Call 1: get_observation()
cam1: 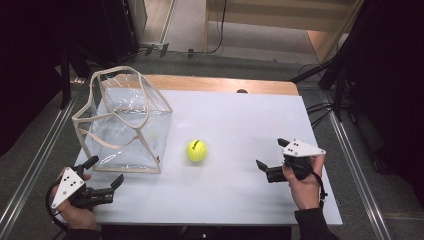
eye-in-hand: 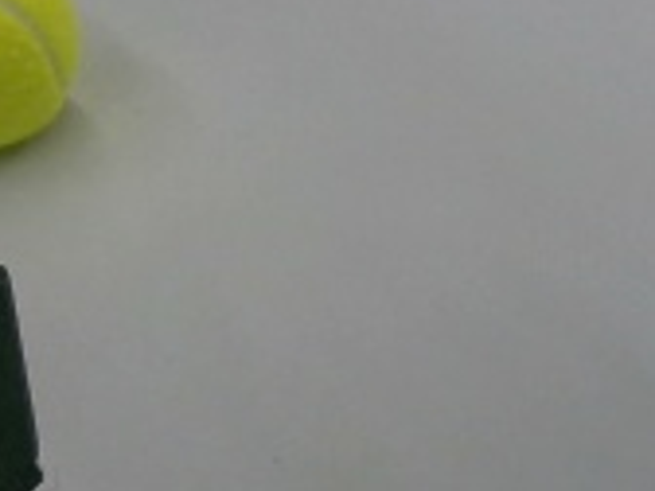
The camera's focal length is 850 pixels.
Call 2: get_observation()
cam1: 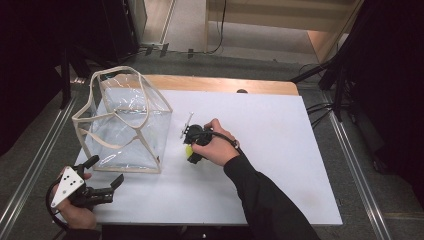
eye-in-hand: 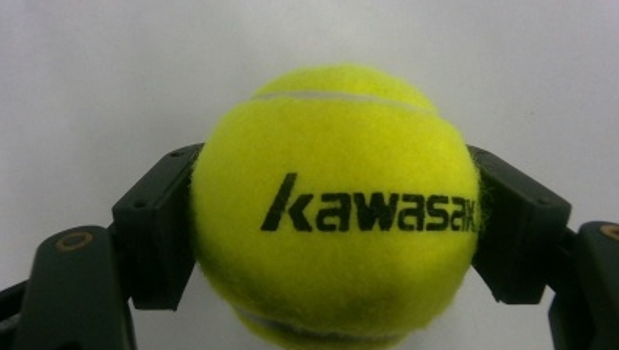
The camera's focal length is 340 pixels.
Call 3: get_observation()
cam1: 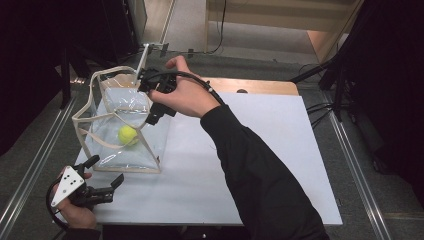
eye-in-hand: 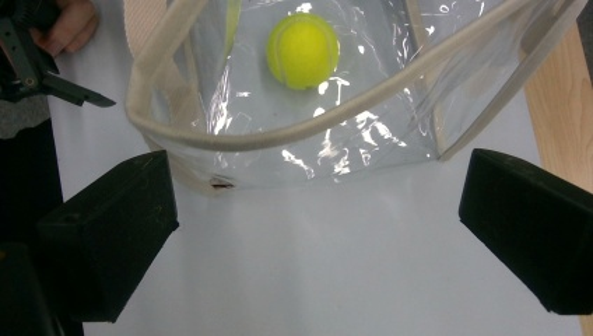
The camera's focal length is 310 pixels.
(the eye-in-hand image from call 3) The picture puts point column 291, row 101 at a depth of 32.0 cm.
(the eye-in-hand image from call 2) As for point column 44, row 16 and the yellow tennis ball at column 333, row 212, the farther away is point column 44, row 16.
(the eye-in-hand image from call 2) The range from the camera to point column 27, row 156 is 11.3 cm.
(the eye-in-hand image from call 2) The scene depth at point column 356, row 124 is 6.5 cm.
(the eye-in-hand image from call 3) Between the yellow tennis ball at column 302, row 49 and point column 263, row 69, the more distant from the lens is point column 263, row 69.
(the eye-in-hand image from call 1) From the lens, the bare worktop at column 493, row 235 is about 26.2 cm away.
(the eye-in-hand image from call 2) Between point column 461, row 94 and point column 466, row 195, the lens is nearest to point column 466, row 195.
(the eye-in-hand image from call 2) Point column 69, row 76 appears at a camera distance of 11.2 cm.
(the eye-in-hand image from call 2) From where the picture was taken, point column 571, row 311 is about 6.8 cm away.
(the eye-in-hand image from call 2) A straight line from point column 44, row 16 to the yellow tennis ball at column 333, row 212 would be 12.0 cm long.
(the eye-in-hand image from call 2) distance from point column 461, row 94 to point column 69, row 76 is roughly 13.4 cm
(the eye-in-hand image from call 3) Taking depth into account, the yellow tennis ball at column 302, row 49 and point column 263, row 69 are 6.4 cm apart.
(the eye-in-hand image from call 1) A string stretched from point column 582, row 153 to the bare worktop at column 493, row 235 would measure 5.4 cm.
